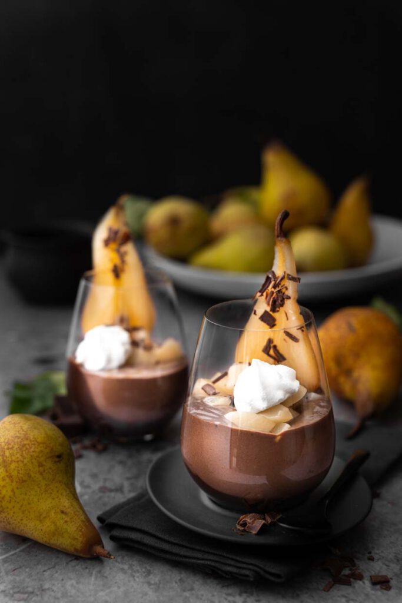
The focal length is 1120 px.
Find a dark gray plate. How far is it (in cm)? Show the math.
Position in the image: (224, 521)
Endpoints: (150, 496), (365, 517)
Apparent size = √((365 - 150)² + (517 - 496)²) = 216 px
Actual size ≈ 12.6 cm
Depth = focal length · actual size / apparent size = 1120 · 12.6 / 216 = 65.3 cm
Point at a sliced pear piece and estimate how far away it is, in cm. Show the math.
Position in the image: (280, 318)
Endpoints: (278, 215), (309, 391)
Apparent size = √((309 - 278)² + (391 - 215)²) = 179 px
Actual size ≈ 10.1 cm
Depth = focal length · actual size / apparent size = 1120 · 10.1 / 179 = 63.2 cm
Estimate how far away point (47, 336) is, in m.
1.030
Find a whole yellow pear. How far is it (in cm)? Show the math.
Position in the image: (354, 222)
Endpoints: (354, 180), (355, 265)
Apparent size = √((355 - 354)² + (265 - 180)²) = 85 px
Actual size ≈ 8.6 cm
Depth = focal length · actual size / apparent size = 1120 · 8.6 / 85 = 113.3 cm
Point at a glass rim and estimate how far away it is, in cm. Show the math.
Position in the image: (256, 330)
Endpoints: (203, 315), (313, 322)
Apparent size = √((313 - 203)² + (322 - 315)²) = 110 px
Actual size ≈ 6.4 cm
Depth = focal length · actual size / apparent size = 1120 · 6.4 / 110 = 65.2 cm
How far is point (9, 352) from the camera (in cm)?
98.1
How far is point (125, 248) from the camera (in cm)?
76.4
